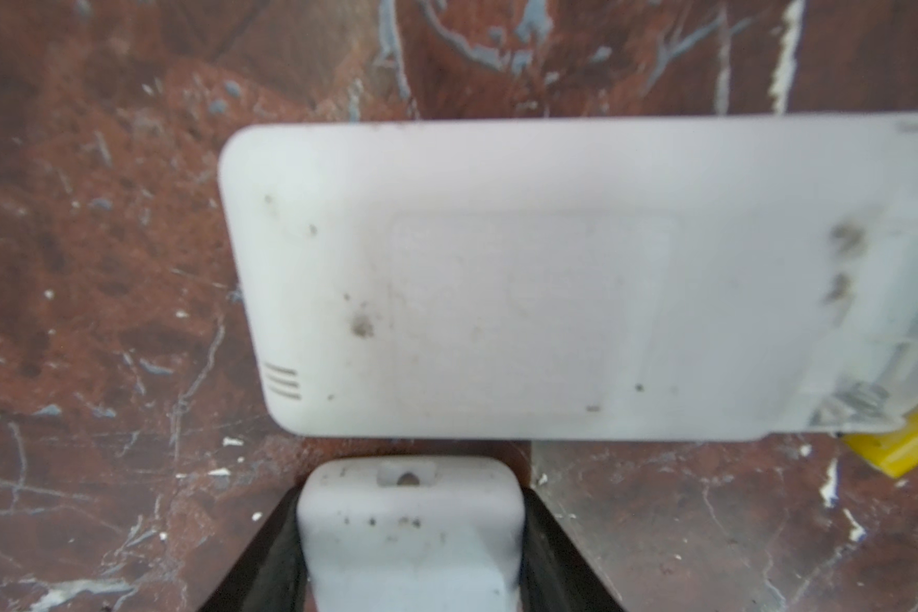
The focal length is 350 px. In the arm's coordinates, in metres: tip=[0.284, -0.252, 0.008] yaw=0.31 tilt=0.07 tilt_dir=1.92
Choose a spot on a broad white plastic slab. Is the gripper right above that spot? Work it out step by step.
Broad white plastic slab: pixel (413, 553)
Going straight down, the gripper lands at: (414, 513)
Gap right in the picture: about 0.000 m
Gap up in the picture: about 0.002 m
Picture right, in the arm's axes = (cos(yaw), sin(yaw)) = (cos(0.31), sin(0.31)) = (0.952, 0.305)
Picture up, in the arm's axes = (-sin(yaw), cos(yaw)) = (-0.305, 0.952)
Move = gap right * picture right + gap up * picture up = 0.000 * (0.952, 0.305) + 0.002 * (-0.305, 0.952) = (-0.001, 0.002) m
New position = tip + move = (0.284, -0.252) + (-0.001, 0.002) = (0.283, -0.250) m
Distance to move = sqrt((-0.001)^2 + 0.002^2) = 0.002 m
Lined up (within 0.02 m)? 0.002 < 0.02, so yes
